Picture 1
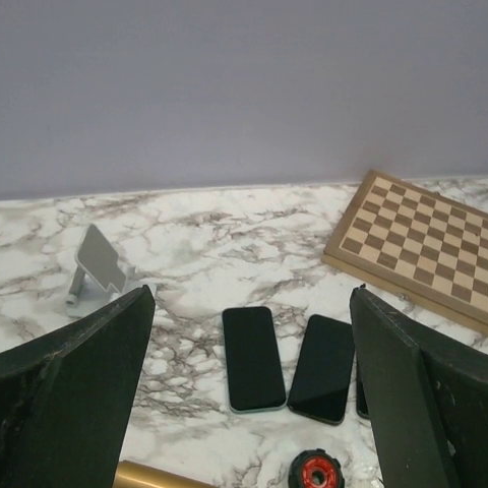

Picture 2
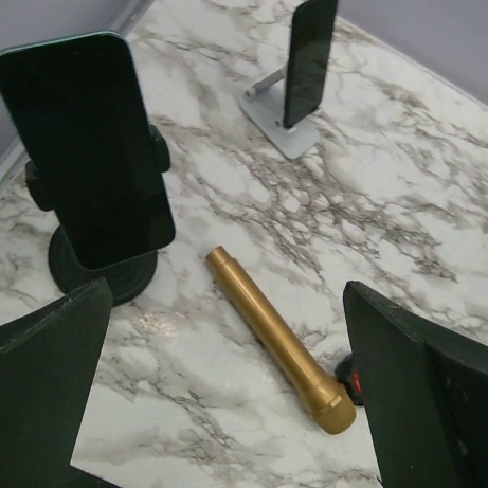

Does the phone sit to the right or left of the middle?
left
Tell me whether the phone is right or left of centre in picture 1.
right
